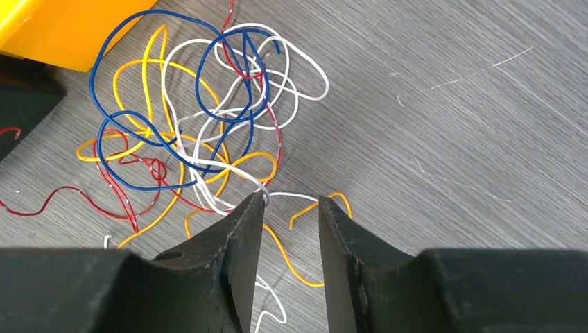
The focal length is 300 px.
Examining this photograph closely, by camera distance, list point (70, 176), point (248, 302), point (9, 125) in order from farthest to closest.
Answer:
point (70, 176)
point (9, 125)
point (248, 302)

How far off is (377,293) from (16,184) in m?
0.272

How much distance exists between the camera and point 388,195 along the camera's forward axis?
21.5 centimetres

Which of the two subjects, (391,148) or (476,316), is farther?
(391,148)

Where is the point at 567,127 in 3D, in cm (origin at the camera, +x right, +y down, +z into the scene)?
(19.1, -2.8, 20.8)

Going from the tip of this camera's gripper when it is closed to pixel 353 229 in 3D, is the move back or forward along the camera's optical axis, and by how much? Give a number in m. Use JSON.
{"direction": "back", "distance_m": 0.051}

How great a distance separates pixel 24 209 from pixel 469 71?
332 mm

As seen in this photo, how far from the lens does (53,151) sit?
0.696ft

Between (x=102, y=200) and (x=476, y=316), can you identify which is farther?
(x=102, y=200)

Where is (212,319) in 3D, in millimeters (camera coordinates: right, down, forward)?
(-18, 32, 64)

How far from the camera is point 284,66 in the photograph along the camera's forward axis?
0.204 meters

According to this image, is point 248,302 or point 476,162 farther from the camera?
point 476,162

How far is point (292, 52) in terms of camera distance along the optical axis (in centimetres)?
20.3

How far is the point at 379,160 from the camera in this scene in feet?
0.696

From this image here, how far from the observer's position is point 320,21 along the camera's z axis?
7.88 inches

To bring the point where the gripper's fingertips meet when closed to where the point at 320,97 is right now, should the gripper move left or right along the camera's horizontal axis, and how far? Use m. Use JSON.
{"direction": "right", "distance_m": 0.020}

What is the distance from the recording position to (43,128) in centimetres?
21.0

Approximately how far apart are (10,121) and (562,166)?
1.215 feet

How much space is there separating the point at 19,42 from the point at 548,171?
12.88 inches

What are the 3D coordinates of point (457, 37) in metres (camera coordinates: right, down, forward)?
(0.109, -0.088, 0.201)

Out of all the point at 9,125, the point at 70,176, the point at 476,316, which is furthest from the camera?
the point at 70,176

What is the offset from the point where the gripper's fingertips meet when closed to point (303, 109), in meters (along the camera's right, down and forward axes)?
(0.008, -0.057, 0.058)

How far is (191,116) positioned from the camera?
208mm

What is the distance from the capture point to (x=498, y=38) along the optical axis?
0.201 meters

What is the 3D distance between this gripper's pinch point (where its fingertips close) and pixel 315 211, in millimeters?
71

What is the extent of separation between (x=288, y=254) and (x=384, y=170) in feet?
0.306

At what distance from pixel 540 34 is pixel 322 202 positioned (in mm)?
198
